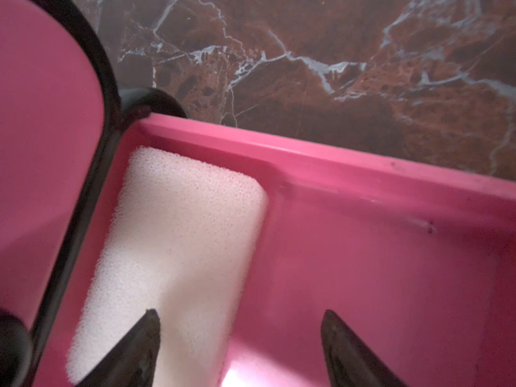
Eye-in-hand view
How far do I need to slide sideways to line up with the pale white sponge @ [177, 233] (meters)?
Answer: 0.029 m left
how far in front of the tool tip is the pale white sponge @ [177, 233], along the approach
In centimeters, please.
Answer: 1.9 cm
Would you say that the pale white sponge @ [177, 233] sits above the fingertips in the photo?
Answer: yes
